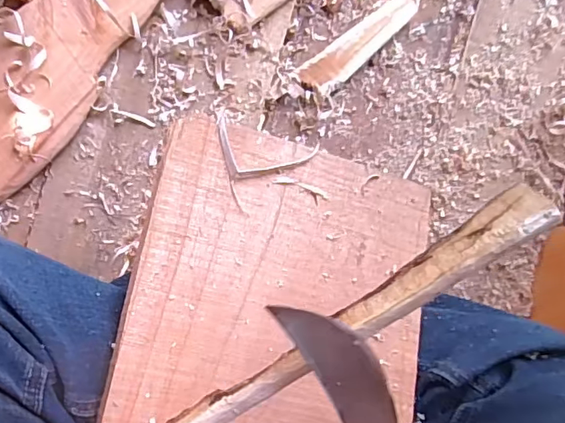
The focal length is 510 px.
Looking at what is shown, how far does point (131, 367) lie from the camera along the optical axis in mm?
277

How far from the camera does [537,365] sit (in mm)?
369

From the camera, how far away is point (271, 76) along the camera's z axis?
517mm

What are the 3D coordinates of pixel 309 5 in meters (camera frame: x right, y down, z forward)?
(0.024, -0.202, 0.538)

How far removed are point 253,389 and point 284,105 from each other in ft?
1.229

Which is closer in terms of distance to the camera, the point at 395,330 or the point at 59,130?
the point at 395,330

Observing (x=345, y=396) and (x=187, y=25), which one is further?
(x=187, y=25)

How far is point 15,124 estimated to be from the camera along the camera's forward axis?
432 mm

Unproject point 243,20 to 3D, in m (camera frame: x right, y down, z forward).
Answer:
(-0.038, -0.178, 0.499)

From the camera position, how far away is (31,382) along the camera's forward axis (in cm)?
24.4

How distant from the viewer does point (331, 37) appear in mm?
544

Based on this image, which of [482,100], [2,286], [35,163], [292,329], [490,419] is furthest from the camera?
[482,100]

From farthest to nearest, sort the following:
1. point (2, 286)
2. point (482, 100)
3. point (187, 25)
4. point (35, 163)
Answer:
point (482, 100) > point (187, 25) > point (35, 163) > point (2, 286)

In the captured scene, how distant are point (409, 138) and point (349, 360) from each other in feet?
1.328

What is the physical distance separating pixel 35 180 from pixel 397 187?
12.51 inches

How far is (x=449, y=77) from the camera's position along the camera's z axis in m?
0.573

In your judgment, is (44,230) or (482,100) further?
(482,100)

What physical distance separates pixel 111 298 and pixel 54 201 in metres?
0.196

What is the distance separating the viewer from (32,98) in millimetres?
442

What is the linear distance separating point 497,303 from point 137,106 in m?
0.421

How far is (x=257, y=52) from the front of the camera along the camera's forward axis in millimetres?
517

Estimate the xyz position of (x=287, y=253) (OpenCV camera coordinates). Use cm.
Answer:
(0.3, 2.8, 33.8)

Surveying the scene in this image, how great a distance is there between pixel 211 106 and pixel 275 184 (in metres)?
0.184
